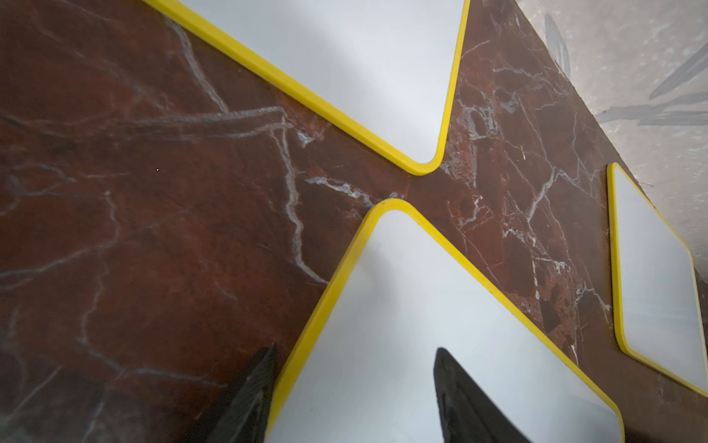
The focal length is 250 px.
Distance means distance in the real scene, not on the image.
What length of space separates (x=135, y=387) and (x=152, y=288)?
29 millimetres

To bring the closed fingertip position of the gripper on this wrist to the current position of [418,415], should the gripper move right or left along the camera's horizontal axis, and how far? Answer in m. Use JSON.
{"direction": "right", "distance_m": 0.033}

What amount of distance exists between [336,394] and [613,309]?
0.313 meters

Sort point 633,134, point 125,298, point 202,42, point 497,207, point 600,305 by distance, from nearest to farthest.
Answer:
point 125,298 < point 202,42 < point 497,207 < point 600,305 < point 633,134

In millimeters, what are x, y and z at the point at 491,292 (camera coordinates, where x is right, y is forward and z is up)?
(91, 163, -45)

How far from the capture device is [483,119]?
19.6 centimetres

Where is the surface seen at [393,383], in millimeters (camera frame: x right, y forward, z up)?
(20, 119, -73)

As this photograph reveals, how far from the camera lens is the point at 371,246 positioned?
0.411 feet

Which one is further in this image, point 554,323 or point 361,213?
point 554,323

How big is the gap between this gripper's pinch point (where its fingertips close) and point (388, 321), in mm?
33

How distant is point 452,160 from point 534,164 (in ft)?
0.355

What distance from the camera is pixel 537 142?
232mm

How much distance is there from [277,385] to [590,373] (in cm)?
27.0

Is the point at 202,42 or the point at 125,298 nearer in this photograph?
the point at 125,298

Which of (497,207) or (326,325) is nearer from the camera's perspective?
(326,325)

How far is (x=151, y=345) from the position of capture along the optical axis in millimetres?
82

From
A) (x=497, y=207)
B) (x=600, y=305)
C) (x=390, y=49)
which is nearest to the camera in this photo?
(x=390, y=49)

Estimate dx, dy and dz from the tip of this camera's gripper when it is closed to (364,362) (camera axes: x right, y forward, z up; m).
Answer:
(0.006, 0.019, -0.011)

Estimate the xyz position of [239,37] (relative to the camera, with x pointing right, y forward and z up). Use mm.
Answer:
(-49, 109, 75)

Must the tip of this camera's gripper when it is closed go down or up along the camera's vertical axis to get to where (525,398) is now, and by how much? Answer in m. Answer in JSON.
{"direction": "down", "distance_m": 0.060}

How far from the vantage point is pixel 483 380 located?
148mm

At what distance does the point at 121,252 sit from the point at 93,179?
0.024m

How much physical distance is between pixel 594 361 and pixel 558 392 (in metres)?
0.075

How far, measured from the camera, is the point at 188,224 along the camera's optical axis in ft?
0.303

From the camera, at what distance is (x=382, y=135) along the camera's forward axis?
139 millimetres

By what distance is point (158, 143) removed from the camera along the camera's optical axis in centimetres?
9.1

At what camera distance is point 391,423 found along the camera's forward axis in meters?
0.116
